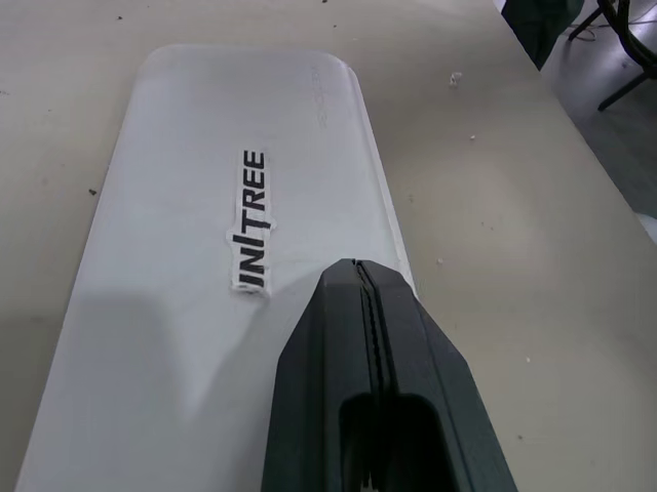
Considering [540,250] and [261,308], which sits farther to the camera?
[540,250]

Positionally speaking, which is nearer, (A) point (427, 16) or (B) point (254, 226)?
(B) point (254, 226)

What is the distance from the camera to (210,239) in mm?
110

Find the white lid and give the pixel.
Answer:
(206,154)

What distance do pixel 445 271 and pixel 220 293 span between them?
0.248ft

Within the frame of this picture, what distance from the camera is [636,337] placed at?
0.136 metres

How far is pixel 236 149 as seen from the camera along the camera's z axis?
0.132 m

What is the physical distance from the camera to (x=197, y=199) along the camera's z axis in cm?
11.8

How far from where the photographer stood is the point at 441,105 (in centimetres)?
19.4

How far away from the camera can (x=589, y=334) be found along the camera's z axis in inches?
5.31

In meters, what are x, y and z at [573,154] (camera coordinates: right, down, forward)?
(0.115, -0.044, 0.188)

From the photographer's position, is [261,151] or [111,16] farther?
[111,16]

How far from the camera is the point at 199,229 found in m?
0.112

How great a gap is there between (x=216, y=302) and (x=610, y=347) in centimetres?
12.8

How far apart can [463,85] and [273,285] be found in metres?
0.163

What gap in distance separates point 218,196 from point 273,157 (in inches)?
0.97

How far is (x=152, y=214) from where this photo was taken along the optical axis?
11.7cm

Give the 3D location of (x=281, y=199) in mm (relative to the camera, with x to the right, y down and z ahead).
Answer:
(-14, -15, 122)
